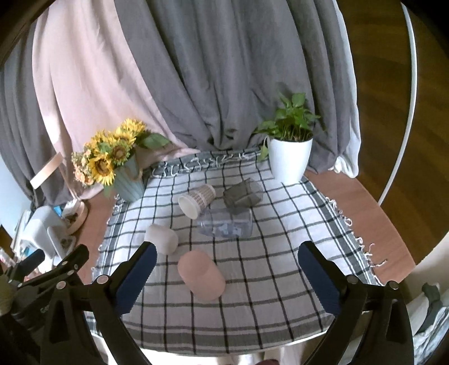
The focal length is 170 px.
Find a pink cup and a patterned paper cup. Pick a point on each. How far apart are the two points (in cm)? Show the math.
Pink cup: pixel (201, 277), depth: about 25.3 cm
Patterned paper cup: pixel (196, 199), depth: about 44.9 cm
Gap across the image: about 12.4 cm
Depth gap = 44.9 - 25.3 = 19.6 cm
Straight-line distance = sqrt(gap across the image^2 + depth gap^2) = sqrt(12.4^2 + 19.6^2) = 23.2 cm
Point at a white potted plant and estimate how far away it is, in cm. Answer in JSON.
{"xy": [290, 151], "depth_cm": 44.4}
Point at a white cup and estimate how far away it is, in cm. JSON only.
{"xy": [162, 239], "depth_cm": 36.6}
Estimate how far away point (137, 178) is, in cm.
53.6
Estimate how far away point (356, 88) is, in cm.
35.4
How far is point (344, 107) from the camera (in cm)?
38.9
